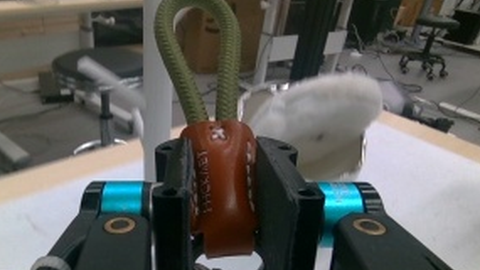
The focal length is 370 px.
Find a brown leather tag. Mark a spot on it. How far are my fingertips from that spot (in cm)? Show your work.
Where the fingertips would meet: pixel (223, 187), depth ≈ 11.2 cm
Brown leather tag: pixel (223, 142), depth ≈ 10.6 cm
Ahead = object depth − fingertip depth = 10.6 − 11.2 = -0.6 cm
Right of the fingertips ≈ -0.1 cm
Down from the fingertips ≈ -1.3 cm
Distance = √(ahead² + right² + down²) = √((-0.6)² + (-0.1)² + (-1.3)²) = 1.4 cm
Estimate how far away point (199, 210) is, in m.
0.10
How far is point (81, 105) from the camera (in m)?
2.04
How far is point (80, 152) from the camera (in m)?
1.60
